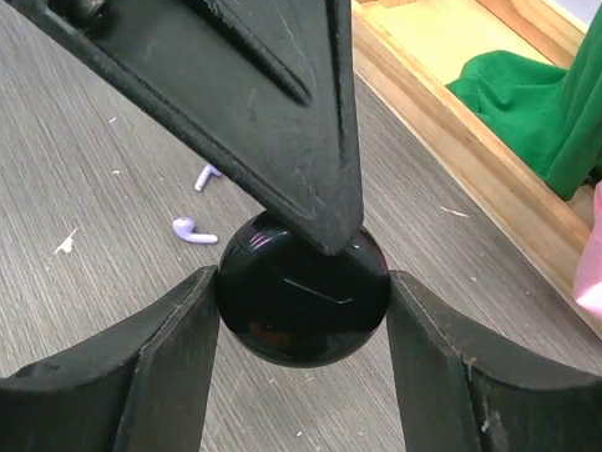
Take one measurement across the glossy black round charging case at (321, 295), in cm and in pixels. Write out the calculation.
Physical size ≈ 4.7 cm
Endpoints: (217, 280), (388, 306)
Apparent size = √((388 - 217)² + (306 - 280)²) = 173 px
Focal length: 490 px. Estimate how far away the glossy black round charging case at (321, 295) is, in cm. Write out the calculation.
Distance from the camera = focal length · physical size / apparent size = 490 · 4.7 / 173 = 13.3 cm
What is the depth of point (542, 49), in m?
0.542
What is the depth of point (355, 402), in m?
0.299
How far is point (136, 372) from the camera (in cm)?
8.0
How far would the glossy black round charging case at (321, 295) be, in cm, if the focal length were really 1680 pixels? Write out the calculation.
Distance from the camera = focal length · physical size / apparent size = 1680 · 4.7 / 173 = 45.6 cm
